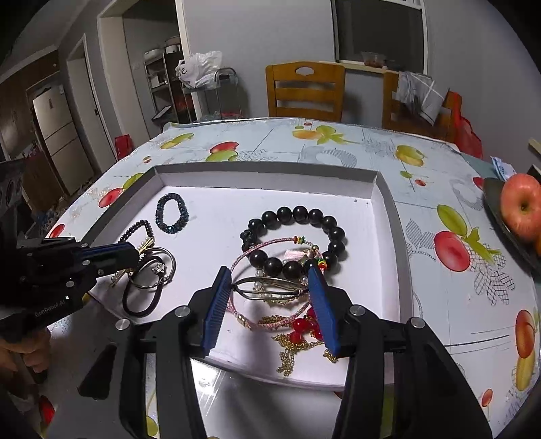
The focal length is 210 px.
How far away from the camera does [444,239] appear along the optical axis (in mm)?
161

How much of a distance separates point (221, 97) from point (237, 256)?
4.386ft

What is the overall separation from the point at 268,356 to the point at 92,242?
0.717 ft

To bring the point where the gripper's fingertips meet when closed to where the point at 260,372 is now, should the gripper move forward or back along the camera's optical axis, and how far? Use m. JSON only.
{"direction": "back", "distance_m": 0.024}

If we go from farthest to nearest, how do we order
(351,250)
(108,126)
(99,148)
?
(99,148)
(108,126)
(351,250)

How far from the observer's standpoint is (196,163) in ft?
0.793

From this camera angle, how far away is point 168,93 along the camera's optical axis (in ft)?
6.358

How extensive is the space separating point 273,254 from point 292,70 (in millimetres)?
1052

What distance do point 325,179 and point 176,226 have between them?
0.166m

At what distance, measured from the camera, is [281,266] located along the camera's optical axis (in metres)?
0.147

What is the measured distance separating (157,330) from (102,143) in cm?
359.3

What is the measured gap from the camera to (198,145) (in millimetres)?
390

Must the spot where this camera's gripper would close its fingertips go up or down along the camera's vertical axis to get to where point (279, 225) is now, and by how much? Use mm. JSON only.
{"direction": "up", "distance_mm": 33}

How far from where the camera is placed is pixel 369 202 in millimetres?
207

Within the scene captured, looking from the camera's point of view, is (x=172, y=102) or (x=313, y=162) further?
(x=172, y=102)

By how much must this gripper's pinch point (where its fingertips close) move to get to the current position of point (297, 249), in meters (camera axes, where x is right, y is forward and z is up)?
(0.023, 0.045, 0.013)

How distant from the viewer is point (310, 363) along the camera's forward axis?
10.6 centimetres

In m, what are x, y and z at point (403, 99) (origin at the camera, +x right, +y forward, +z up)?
(0.604, 0.661, 0.544)

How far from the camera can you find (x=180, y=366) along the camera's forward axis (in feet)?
0.157

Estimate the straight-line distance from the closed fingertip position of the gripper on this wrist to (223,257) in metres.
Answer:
0.062

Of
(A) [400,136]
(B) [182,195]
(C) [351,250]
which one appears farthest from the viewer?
(A) [400,136]

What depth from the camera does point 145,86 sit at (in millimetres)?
1735

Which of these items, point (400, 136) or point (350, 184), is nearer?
point (350, 184)

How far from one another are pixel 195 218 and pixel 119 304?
0.122 m

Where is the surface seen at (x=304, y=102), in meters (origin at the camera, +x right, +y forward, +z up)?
(0.197, 0.983, 0.642)

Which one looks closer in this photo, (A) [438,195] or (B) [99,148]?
(A) [438,195]

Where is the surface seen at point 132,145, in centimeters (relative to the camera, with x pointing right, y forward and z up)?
(-147.7, 179.7, 82.3)
